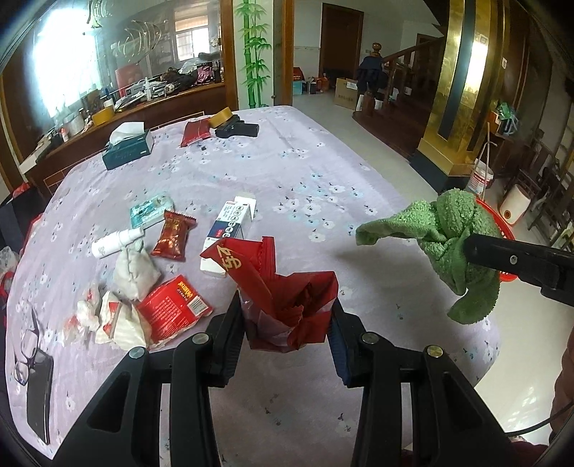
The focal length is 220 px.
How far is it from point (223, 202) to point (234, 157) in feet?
0.493

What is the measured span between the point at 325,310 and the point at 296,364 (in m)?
0.132

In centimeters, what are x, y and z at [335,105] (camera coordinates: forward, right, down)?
(313.0, 82.9, -222.7)

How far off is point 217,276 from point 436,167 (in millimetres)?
2093

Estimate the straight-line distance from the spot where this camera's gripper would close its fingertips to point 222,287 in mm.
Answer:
142

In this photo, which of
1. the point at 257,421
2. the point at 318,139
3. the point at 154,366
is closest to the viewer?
the point at 154,366

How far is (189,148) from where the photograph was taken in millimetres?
484

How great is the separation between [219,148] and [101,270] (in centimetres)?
37.1

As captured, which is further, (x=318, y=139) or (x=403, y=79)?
(x=403, y=79)

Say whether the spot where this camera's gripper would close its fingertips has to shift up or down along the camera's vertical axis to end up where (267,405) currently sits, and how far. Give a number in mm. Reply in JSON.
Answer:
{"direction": "down", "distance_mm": 121}

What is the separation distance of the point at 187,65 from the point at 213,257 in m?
1.063

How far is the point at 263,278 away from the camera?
109 millimetres

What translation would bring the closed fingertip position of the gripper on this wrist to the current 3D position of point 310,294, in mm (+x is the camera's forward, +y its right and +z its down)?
(-24, 12, -7)

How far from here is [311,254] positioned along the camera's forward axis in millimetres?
280

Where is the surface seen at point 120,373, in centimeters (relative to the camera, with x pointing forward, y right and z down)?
(4.9, -5.7, 4.6)

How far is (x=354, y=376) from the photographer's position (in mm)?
64

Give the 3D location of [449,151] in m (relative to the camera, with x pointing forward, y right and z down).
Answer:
(1.409, 1.414, -0.759)

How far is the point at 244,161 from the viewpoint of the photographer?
0.430 m

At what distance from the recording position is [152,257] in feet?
0.901

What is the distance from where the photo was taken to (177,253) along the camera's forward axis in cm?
26.5

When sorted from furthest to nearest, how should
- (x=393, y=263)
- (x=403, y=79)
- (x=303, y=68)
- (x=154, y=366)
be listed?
(x=303, y=68), (x=403, y=79), (x=393, y=263), (x=154, y=366)

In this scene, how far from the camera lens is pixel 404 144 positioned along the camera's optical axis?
6.649 ft

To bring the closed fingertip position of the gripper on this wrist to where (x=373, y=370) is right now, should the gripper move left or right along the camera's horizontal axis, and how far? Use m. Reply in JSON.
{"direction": "right", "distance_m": 0.030}

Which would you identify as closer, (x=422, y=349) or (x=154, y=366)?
(x=154, y=366)

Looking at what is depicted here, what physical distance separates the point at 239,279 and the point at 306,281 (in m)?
0.034

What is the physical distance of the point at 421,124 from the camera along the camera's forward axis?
6.551 feet
